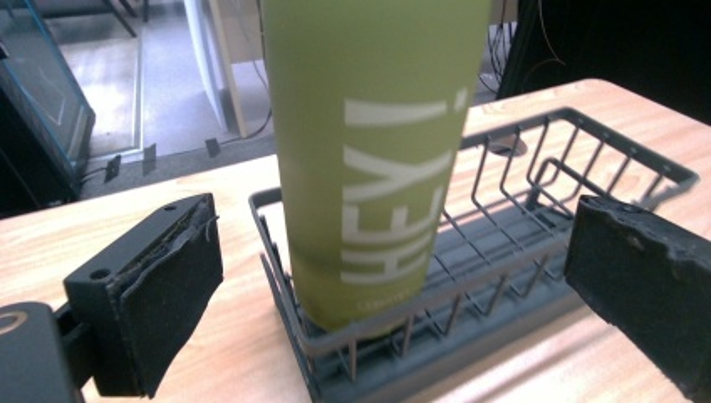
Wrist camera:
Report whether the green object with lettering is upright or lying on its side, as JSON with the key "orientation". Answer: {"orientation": "upright"}
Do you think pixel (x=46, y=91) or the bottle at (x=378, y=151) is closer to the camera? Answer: The bottle at (x=378, y=151)
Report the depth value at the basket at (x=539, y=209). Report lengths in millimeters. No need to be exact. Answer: 298 mm
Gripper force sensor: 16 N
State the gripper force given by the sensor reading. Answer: 16 N
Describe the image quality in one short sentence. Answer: The image is somewhat soft and grainy, with a slightly washed-out look.
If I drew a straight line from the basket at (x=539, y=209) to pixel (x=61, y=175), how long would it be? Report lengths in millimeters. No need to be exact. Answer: 1421 mm
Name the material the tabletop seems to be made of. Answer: Light wood or wood laminate
